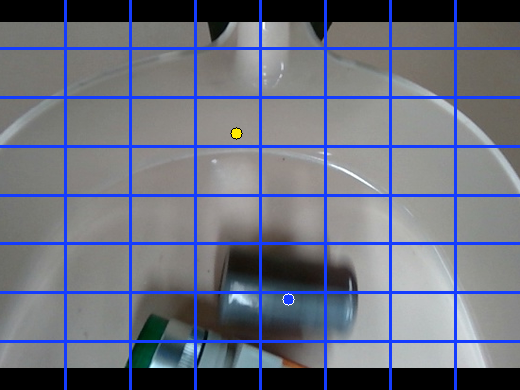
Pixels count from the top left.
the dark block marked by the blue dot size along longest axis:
6.2 cm
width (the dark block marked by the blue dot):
2.9 cm
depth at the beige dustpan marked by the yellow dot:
17.8 cm
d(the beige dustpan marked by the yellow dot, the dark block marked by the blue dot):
8.0 cm
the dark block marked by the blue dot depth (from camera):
16.2 cm
